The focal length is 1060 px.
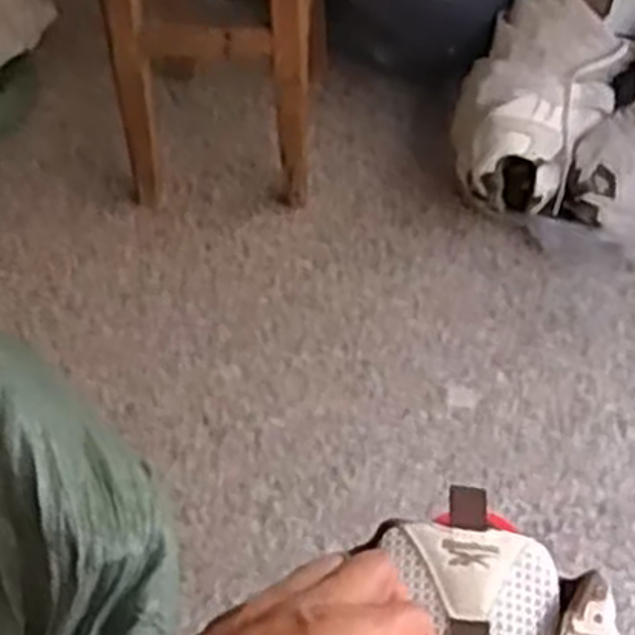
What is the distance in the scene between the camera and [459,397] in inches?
44.09

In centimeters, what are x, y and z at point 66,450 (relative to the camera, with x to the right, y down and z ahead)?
(-20.8, 11.0, 86.3)

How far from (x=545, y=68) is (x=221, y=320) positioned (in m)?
0.494

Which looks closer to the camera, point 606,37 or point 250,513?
point 250,513

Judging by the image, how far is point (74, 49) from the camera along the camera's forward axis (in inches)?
63.47

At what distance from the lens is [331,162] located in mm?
1397

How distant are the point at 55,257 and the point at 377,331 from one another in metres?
0.391

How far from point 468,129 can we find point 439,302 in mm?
210

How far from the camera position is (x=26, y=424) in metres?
0.849

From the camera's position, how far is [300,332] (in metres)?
1.182

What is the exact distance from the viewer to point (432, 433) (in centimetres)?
108.6

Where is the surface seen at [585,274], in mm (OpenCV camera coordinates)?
(307, -47, 1241)

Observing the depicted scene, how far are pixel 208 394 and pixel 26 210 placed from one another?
1.214 feet

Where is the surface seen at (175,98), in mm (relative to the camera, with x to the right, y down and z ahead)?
(-192, -291, 1451)

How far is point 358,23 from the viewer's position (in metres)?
1.414

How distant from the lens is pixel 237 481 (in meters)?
1.052

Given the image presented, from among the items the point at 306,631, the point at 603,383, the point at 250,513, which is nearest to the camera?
the point at 306,631

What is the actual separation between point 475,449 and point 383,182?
0.435 m

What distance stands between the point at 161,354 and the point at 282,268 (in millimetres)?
186

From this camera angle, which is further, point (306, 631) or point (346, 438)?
point (346, 438)

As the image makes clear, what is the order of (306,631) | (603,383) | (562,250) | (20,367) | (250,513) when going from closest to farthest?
(306,631) → (20,367) → (250,513) → (603,383) → (562,250)

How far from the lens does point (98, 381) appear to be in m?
1.140

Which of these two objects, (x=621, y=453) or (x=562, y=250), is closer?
(x=621, y=453)
